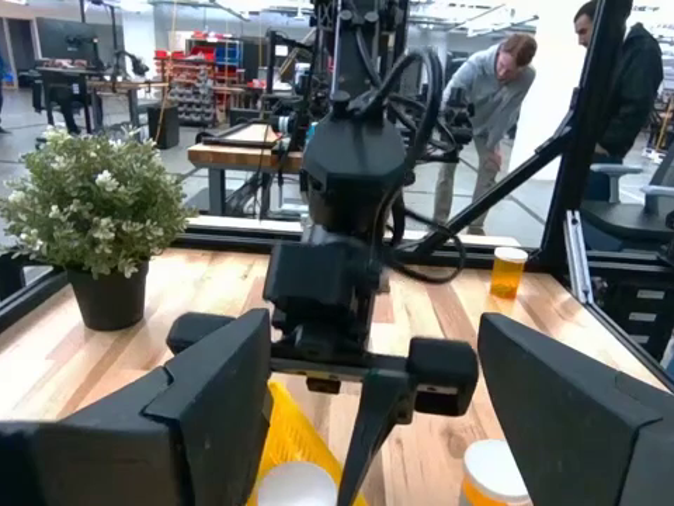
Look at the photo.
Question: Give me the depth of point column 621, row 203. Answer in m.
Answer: About 2.358 metres from the camera.

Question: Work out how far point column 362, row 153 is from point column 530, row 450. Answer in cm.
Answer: approx 20.3 centimetres

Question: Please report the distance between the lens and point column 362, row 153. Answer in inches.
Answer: 10.3 inches, roughly.

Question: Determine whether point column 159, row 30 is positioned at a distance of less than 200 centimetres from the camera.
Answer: No.

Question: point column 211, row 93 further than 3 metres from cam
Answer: Yes.

